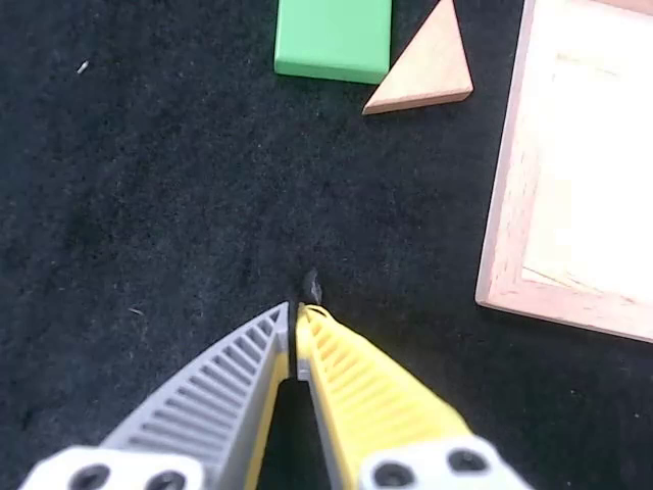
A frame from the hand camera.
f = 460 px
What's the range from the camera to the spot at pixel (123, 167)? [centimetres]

13.9

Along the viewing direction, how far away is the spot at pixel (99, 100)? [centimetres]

14.1

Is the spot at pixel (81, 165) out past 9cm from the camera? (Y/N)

Y

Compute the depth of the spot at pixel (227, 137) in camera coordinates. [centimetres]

14.2

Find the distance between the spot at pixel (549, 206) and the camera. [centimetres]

14.5

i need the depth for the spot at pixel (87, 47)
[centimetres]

14.2

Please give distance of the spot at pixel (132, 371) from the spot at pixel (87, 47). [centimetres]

9.8

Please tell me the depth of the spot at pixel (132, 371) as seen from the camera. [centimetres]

13.2

